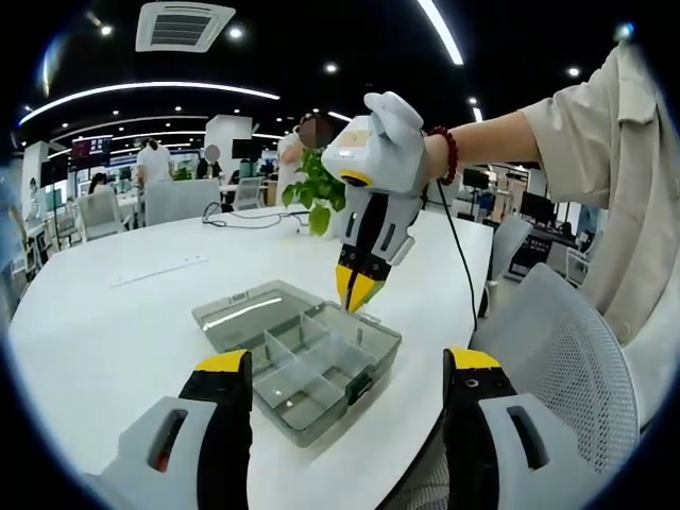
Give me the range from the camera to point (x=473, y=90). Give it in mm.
~2722 millimetres
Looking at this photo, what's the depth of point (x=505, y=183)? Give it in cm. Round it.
~426 centimetres
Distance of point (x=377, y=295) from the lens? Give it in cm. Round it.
~42 centimetres
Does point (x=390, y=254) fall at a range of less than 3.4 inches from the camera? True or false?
false
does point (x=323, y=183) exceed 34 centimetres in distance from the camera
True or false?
true
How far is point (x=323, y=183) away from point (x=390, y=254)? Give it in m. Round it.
~0.54 metres
